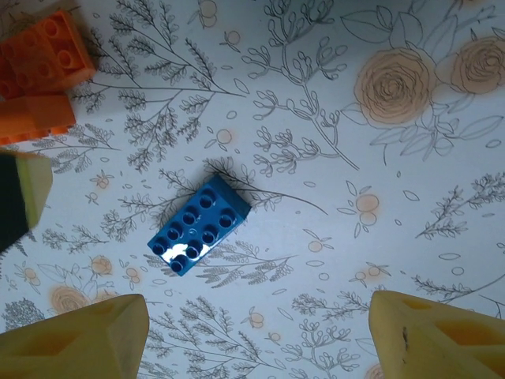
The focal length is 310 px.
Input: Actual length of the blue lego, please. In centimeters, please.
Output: 6.5 cm
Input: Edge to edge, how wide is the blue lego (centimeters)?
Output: 3.1 cm
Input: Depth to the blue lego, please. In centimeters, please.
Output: 18.6 cm
